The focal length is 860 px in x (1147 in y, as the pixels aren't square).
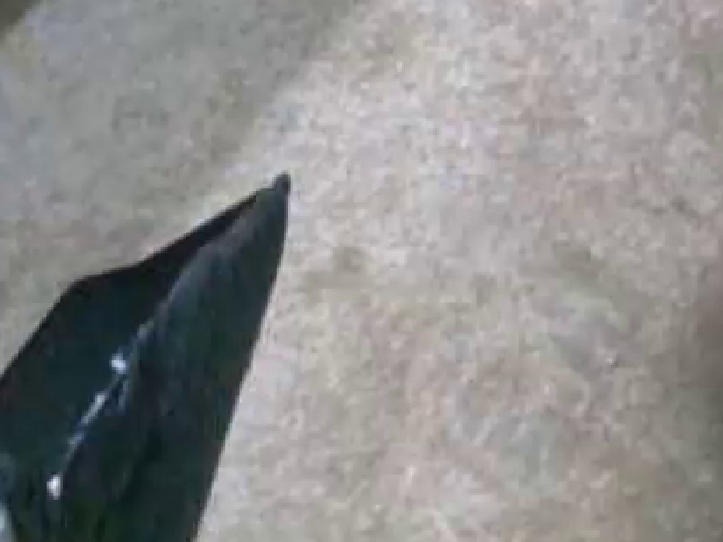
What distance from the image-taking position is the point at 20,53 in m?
0.51

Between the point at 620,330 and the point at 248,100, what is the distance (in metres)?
0.22

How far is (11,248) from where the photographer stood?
46.7 cm

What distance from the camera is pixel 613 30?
460 millimetres

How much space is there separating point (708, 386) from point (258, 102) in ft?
0.85

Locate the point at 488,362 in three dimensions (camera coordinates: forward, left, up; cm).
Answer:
(40.4, -6.1, -3.3)

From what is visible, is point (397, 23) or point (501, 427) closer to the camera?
point (501, 427)

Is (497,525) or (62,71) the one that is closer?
(497,525)

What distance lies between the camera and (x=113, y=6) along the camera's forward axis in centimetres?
51.7

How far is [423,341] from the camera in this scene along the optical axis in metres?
0.41

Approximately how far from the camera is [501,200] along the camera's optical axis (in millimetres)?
434

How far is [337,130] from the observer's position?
1.523 feet

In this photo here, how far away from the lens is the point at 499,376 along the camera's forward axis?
1.314 feet

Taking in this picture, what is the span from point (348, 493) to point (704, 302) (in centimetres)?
18.2

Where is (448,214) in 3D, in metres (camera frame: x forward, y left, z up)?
(0.436, -0.045, 0.021)

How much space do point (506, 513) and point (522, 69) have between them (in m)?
0.18

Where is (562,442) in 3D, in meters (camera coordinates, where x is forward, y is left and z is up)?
(0.384, -0.092, -0.059)

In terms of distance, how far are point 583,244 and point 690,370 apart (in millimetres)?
71

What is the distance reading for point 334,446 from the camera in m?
0.40

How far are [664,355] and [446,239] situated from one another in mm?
116

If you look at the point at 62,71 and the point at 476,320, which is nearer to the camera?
the point at 476,320
